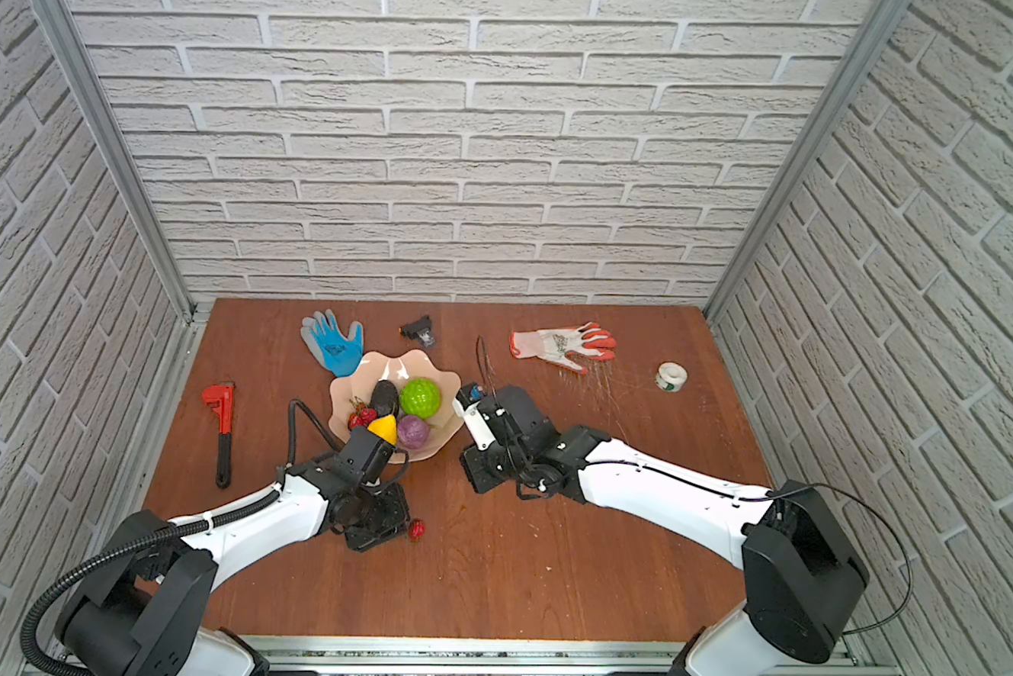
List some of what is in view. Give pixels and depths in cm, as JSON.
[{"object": "green bumpy fake fruit", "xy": [421, 398], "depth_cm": 99.4}, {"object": "black small relay part", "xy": [421, 329], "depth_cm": 118.7}, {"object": "white red work glove", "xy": [565, 346], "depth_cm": 117.7}, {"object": "white tape roll", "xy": [671, 376], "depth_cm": 110.5}, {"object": "blue work glove", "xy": [339, 355], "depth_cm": 114.4}]
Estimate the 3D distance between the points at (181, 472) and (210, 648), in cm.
48.1
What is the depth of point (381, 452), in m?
0.732
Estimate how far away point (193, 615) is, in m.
0.454
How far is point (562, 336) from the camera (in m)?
1.197
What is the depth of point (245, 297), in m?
1.266
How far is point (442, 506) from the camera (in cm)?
94.5
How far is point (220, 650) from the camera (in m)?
0.578
